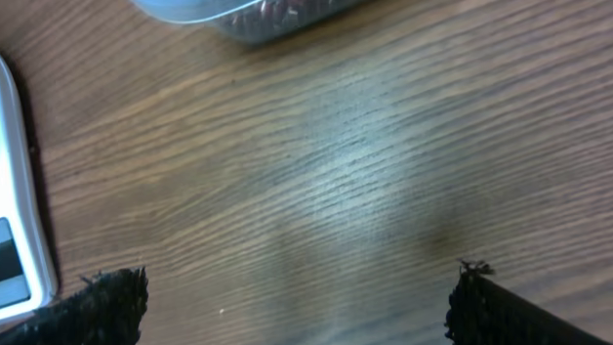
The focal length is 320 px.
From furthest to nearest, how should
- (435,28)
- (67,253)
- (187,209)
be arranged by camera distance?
(67,253)
(187,209)
(435,28)

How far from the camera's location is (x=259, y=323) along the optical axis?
0.175m

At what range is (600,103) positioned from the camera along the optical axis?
0.143 meters

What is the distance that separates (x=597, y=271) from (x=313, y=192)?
0.132 metres

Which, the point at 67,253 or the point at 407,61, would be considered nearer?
the point at 407,61

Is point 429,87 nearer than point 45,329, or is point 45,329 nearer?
point 45,329

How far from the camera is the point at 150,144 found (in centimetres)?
20.1

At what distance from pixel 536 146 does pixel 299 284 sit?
13.5 centimetres

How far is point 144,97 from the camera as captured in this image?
0.205 meters

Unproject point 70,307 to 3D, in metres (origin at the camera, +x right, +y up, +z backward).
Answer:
(-0.051, -0.029, -0.067)

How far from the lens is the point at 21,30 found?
0.776ft

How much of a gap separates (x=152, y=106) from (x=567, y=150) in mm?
229

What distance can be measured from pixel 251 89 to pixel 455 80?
11.1 centimetres

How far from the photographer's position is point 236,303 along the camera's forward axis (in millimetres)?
179

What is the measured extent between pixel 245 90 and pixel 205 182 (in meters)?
0.060

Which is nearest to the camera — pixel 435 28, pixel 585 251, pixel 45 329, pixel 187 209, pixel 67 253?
pixel 45 329

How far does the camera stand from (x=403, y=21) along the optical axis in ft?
0.549

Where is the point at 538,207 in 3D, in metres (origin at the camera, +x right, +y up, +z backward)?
(0.107, -0.016, -0.146)

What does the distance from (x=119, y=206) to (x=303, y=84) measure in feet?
0.465

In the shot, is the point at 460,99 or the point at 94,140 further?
the point at 94,140

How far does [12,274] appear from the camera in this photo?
0.199m

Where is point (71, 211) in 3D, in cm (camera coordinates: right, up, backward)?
(-16.1, -2.7, -21.3)

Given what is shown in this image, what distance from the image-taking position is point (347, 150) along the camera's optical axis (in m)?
0.170
